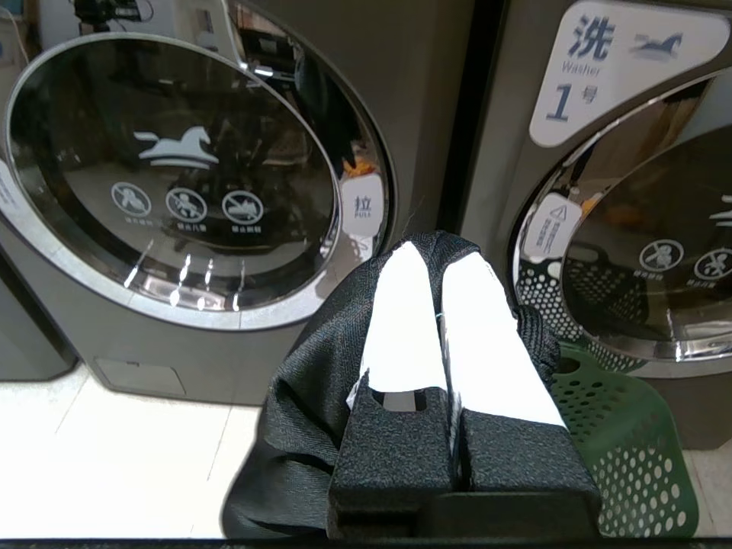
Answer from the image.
[request] Tell me how far into the scene the spot at pixel (449,178) sits, measured from the camera.
A) 37cm
B) 21cm
C) 65cm
D) 115cm
[reply] C) 65cm
[request] Which one is more in the foreground, the spot at pixel (634,462) or the spot at pixel (383,72)?
A) the spot at pixel (383,72)
B) the spot at pixel (634,462)
[reply] A) the spot at pixel (383,72)
[request] Calculate the distance from the green perforated laundry basket at pixel (626,443) to the spot at pixel (219,322).
A) 29cm
B) 46cm
C) 73cm
[reply] C) 73cm
[request] Give the depth of the spot at pixel (552,230) relative to the camera.
A) 121cm
B) 61cm
C) 171cm
D) 86cm
[reply] B) 61cm
